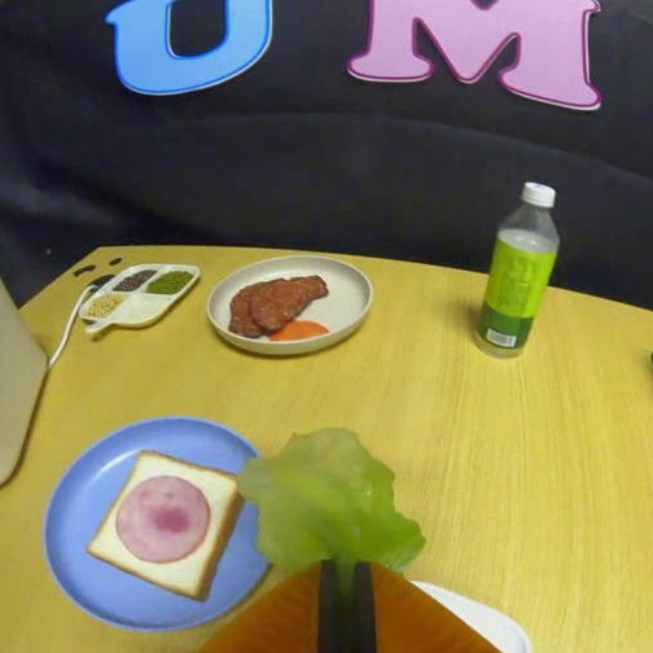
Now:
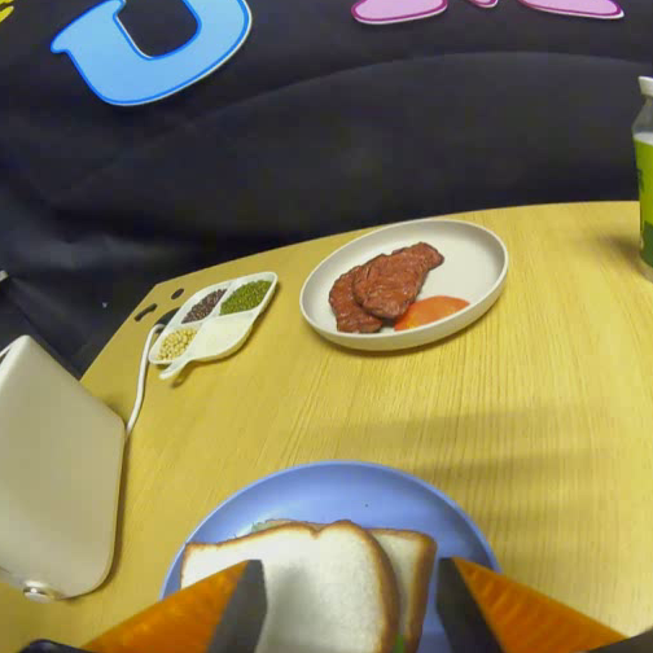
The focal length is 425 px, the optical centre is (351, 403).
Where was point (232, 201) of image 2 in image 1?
[187, 196]
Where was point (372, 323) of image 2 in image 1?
[254, 330]
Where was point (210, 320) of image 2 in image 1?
[136, 294]
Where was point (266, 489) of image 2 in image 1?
[144, 430]
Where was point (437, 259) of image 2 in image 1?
[322, 292]
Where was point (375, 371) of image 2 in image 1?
[244, 366]
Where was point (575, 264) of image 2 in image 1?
[425, 321]
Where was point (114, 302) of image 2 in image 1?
[57, 252]
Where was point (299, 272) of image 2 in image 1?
[217, 274]
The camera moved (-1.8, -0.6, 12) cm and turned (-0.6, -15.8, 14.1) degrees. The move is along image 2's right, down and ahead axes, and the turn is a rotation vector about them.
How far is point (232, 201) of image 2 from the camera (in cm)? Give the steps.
Match in image 1: (187, 196)
Lens distortion: too large to triangulate
Depth ≈ 56.1 cm
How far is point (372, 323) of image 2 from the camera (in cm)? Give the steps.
Match in image 1: (254, 330)
Lens distortion: too large to triangulate
Depth ≈ 35.2 cm
